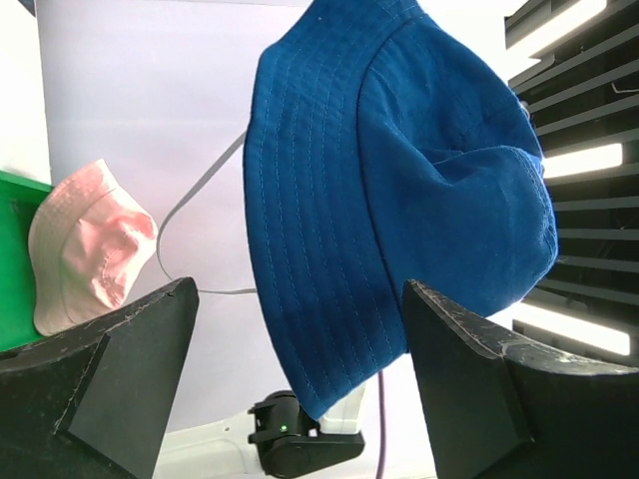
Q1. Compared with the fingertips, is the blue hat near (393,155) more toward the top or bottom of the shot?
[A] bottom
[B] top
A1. B

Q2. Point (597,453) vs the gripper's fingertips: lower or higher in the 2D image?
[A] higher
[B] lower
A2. B

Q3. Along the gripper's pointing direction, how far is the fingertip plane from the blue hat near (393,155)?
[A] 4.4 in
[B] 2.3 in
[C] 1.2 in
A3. B

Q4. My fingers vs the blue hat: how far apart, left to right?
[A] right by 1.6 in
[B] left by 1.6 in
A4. A

